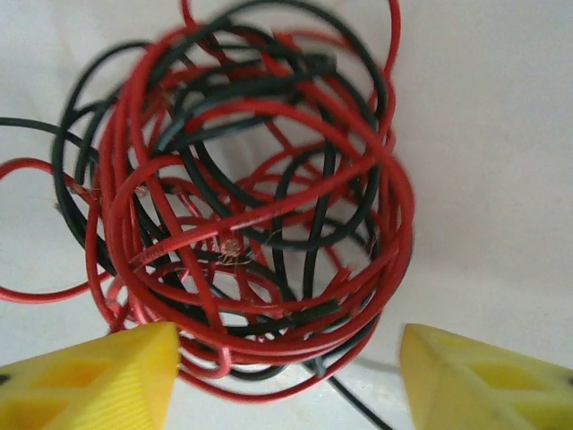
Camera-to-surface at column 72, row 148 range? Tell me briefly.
It's roughly 16.8 cm from the lens.
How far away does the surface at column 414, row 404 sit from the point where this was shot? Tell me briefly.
Its depth is about 8.4 cm.
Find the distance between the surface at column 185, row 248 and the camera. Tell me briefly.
Somewhere near 10.1 cm.
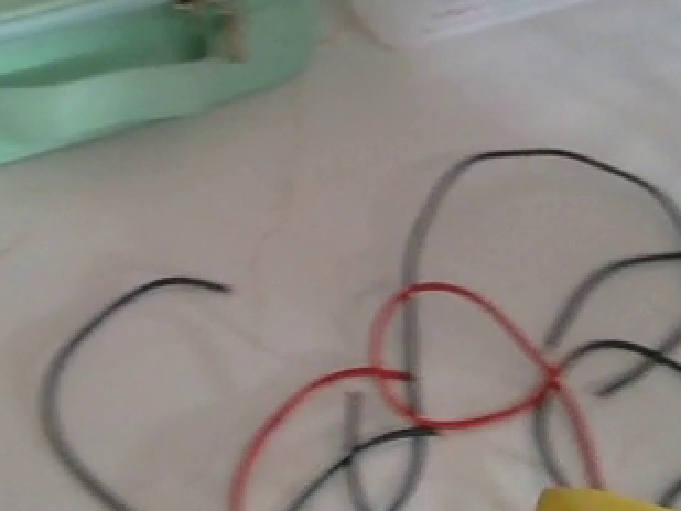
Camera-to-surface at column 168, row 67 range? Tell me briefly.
It's roughly 35.4 cm from the lens.
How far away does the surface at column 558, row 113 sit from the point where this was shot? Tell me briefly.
Its depth is about 45.8 cm.
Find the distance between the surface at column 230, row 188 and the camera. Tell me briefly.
Somewhere near 39.8 cm.
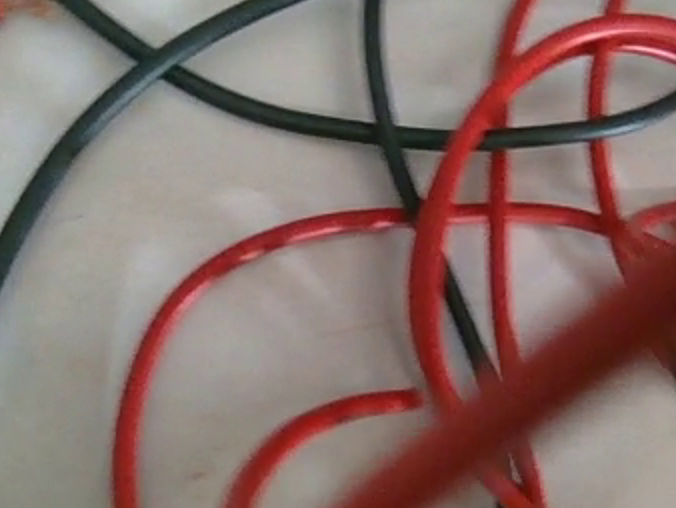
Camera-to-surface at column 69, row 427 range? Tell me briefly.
It's roughly 10.6 cm from the lens.
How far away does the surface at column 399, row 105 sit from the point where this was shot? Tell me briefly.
Its depth is about 12.5 cm.
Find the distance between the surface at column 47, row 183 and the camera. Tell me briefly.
Somewhere near 10.8 cm.
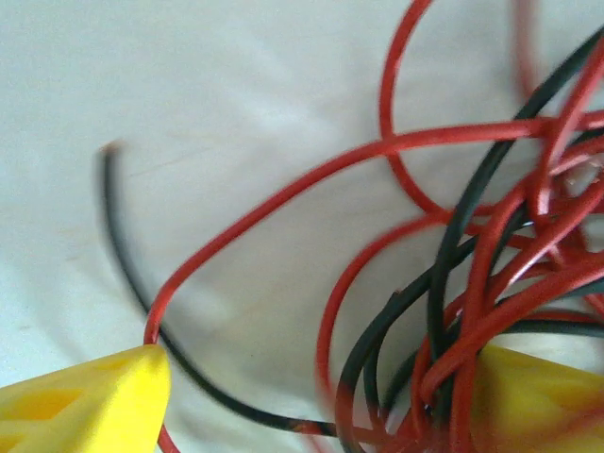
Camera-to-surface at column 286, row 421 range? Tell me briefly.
It's roughly 10.0 cm from the lens.
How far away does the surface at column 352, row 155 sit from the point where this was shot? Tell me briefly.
Its depth is about 9.4 cm.
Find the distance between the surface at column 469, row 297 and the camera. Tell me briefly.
Somewhere near 8.3 cm.
